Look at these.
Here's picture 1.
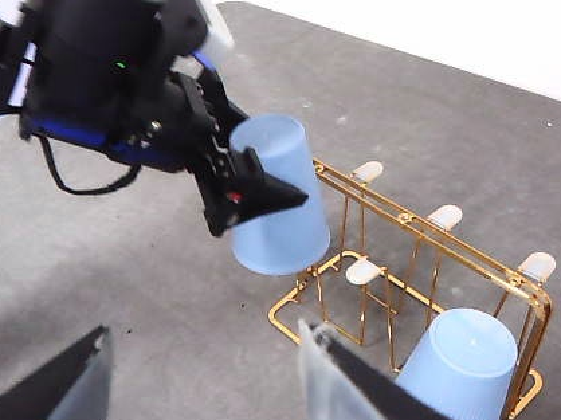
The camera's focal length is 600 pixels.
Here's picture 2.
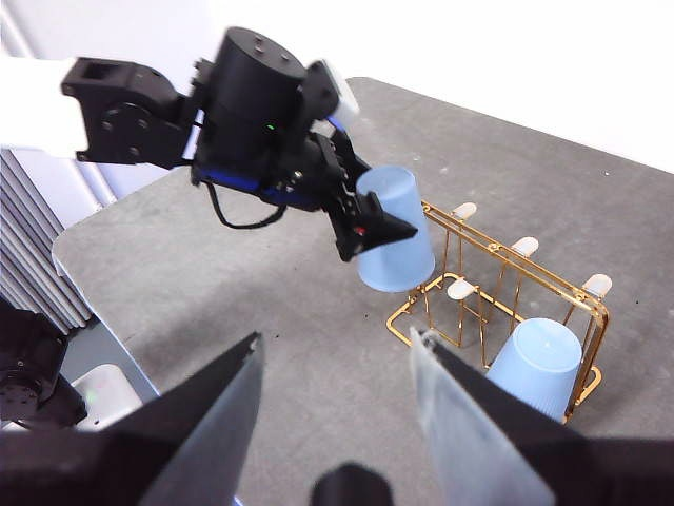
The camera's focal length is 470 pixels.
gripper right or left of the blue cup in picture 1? left
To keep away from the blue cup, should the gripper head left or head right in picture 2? left
